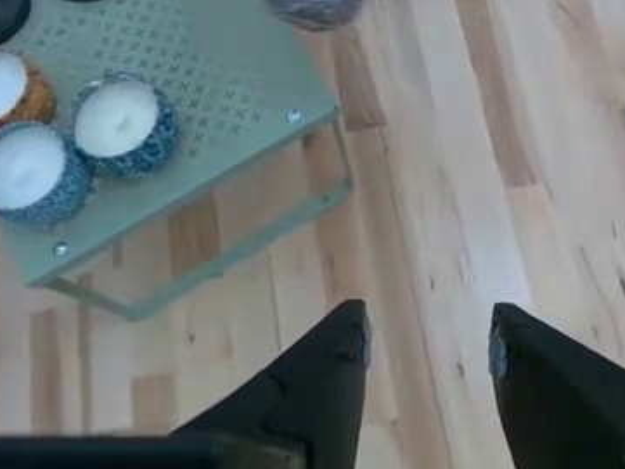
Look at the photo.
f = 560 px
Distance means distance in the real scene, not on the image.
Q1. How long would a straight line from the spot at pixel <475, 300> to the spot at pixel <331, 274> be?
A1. approximately 12.7 centimetres

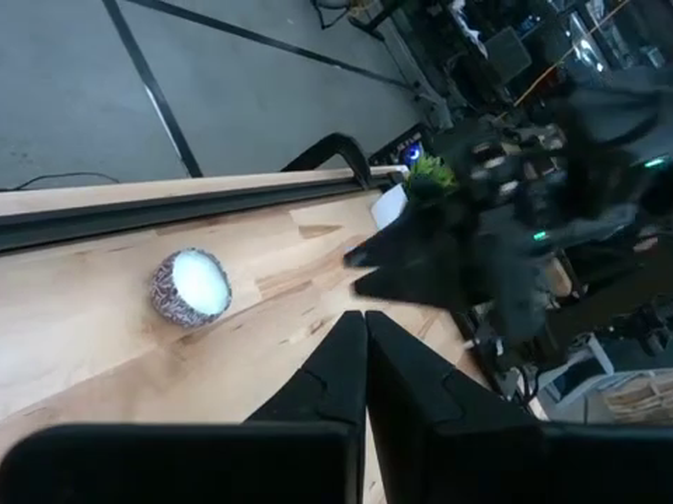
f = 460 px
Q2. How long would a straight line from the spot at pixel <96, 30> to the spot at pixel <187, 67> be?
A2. approximately 40.6 centimetres

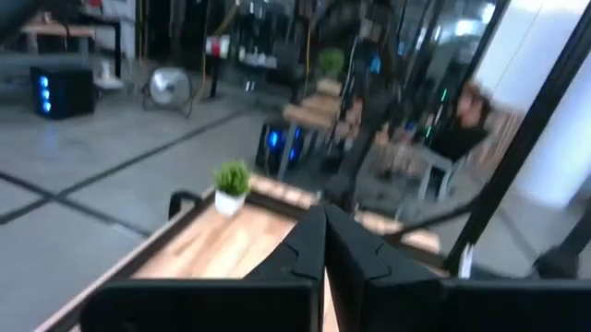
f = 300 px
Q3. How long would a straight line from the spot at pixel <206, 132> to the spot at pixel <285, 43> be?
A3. approximately 164.3 centimetres

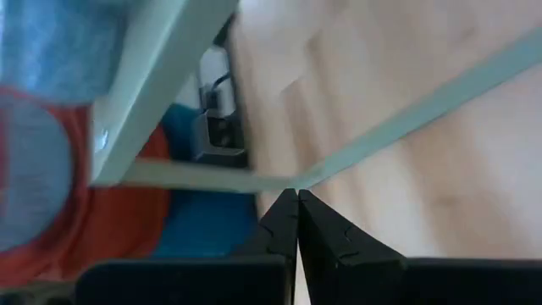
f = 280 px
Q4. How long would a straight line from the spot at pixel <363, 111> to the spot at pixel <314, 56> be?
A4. approximately 7.3 centimetres

